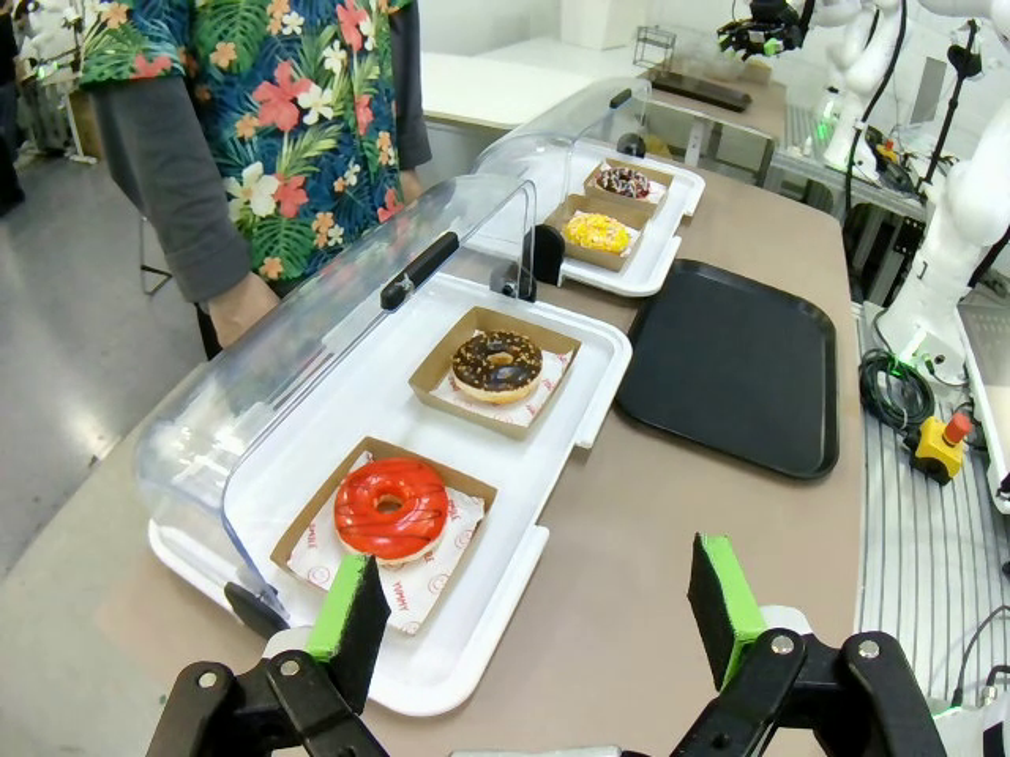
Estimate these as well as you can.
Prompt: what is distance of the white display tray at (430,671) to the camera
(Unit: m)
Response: ~0.382m

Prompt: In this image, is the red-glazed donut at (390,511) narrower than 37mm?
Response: nope

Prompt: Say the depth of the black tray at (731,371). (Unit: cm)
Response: ~64.3cm

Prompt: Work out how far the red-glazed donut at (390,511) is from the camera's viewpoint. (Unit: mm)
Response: ~454mm

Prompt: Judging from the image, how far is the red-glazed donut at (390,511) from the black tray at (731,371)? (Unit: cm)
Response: ~42.6cm

